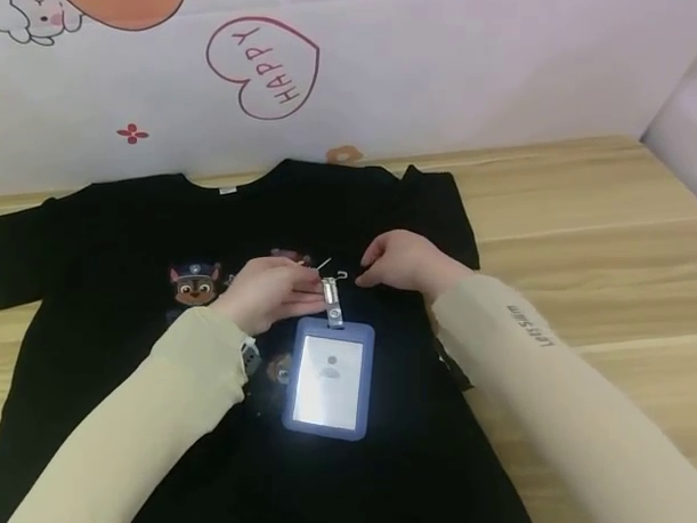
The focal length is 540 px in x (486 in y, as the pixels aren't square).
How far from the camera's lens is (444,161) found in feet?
2.26

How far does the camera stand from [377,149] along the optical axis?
673mm

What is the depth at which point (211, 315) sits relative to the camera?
0.41m

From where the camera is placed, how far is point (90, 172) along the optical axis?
0.61 m

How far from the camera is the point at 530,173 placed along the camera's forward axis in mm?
691

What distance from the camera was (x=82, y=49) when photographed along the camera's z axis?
0.47 metres

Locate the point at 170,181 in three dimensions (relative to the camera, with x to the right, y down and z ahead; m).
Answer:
(-0.218, -0.109, 0.641)

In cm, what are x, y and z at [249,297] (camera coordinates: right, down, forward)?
(-7.9, 3.3, 43.4)

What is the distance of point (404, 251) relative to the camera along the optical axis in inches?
18.82

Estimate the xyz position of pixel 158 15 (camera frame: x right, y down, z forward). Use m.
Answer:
(-0.168, -0.247, 0.453)

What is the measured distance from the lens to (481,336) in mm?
396

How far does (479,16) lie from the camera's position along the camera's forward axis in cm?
54.4
